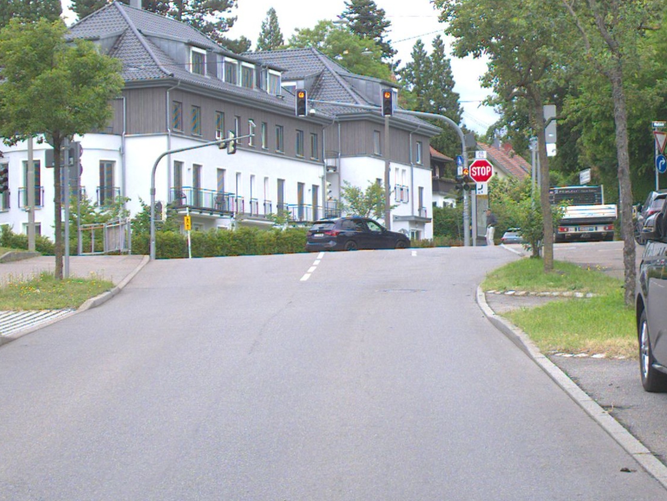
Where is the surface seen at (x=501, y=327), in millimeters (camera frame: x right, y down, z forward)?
(1996, 909, 24391)

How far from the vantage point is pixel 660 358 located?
15685 millimetres

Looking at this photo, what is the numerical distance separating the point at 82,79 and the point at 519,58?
7.11 m

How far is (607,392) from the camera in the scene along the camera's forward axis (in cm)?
1607

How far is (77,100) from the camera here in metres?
33.2

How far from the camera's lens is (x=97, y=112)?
3382 centimetres

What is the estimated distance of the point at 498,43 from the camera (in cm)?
3252

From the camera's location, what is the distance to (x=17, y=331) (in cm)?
2531

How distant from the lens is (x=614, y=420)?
14.1m

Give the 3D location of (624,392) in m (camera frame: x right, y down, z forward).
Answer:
(2.27, 1.10, 15.92)

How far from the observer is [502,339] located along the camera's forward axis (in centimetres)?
2226

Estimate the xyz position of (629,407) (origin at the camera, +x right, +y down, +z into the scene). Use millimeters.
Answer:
(2169, 1139, 14989)

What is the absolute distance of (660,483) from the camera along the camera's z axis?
11131 millimetres
